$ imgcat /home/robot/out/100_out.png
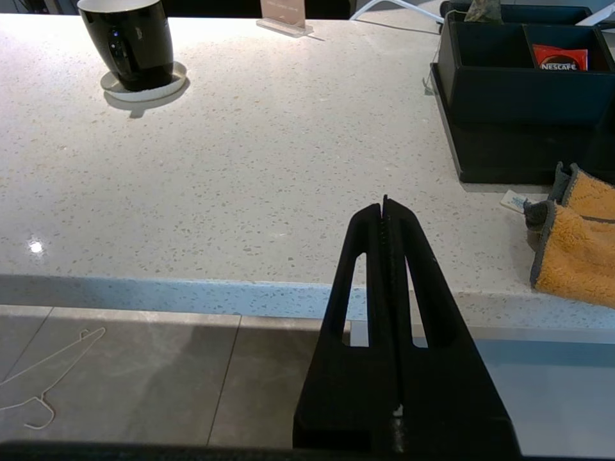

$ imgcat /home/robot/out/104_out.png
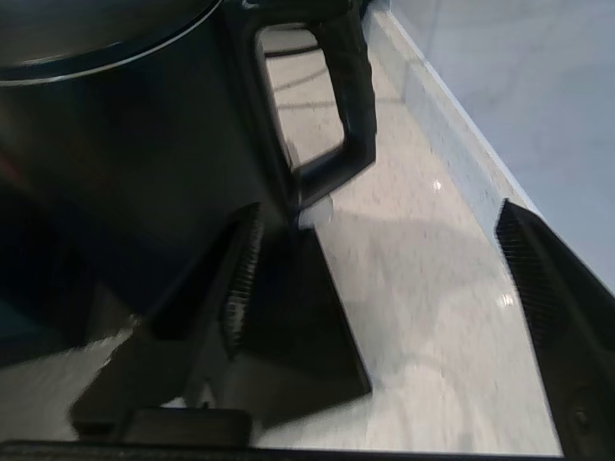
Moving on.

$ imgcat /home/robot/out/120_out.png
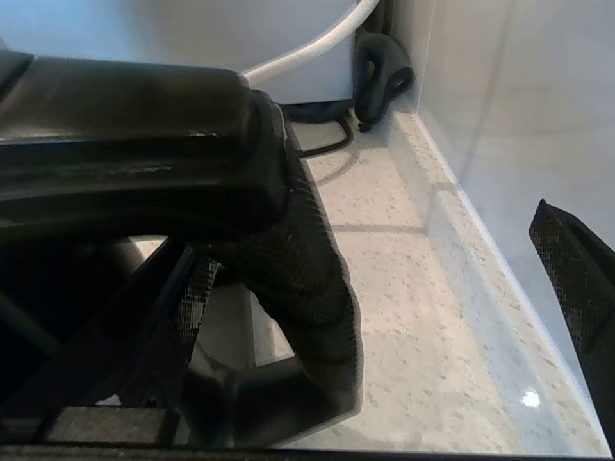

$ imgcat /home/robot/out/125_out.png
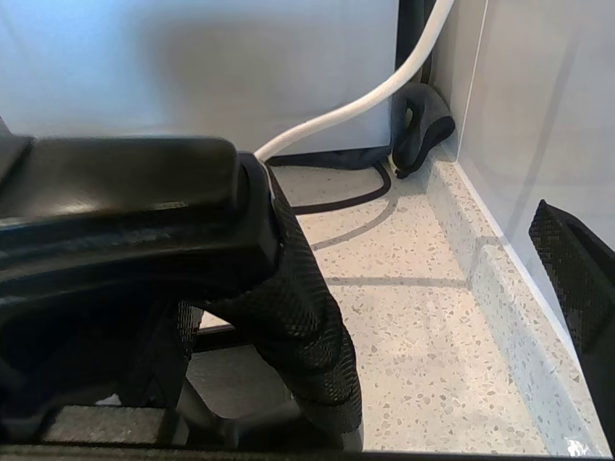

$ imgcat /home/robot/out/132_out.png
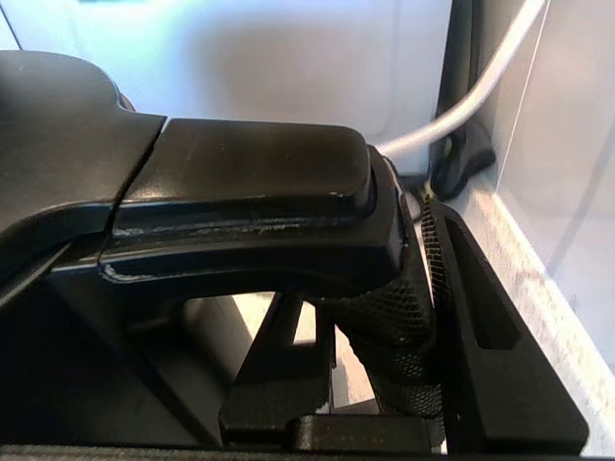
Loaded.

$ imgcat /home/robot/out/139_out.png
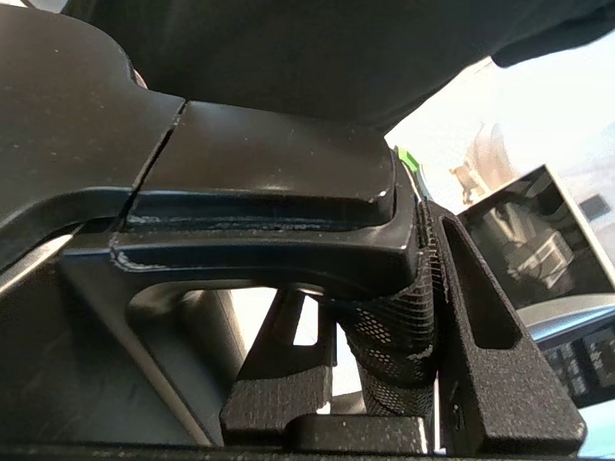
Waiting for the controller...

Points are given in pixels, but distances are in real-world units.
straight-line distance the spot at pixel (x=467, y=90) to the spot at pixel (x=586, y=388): 119.7 cm
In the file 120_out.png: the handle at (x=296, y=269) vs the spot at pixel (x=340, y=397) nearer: The handle at (x=296, y=269)
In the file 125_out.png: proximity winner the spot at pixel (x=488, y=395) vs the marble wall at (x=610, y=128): The marble wall at (x=610, y=128)
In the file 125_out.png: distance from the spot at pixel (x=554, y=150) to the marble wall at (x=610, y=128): 3.9 cm
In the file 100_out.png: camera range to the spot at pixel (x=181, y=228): 34.5 cm
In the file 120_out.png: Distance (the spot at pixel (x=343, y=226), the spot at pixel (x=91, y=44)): 22.9 cm
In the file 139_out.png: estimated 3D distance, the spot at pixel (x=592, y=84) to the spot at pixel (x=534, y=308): 115.1 cm
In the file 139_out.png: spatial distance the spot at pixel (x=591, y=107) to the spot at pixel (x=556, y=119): 11.3 cm
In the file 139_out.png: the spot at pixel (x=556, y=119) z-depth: 132.6 cm
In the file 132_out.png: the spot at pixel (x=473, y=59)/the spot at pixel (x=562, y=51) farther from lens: The spot at pixel (x=473, y=59)
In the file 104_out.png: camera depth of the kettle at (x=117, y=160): 18.1 cm
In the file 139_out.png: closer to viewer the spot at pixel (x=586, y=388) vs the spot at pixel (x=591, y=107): The spot at pixel (x=586, y=388)
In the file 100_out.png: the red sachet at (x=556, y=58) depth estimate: 43.1 cm
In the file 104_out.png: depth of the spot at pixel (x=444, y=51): 34.0 cm
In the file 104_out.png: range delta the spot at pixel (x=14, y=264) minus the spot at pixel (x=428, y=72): -10.1 cm
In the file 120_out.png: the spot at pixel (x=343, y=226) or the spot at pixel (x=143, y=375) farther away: The spot at pixel (x=343, y=226)
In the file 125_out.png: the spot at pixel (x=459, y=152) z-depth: 31.4 cm
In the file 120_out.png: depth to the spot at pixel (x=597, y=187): 15.0 cm
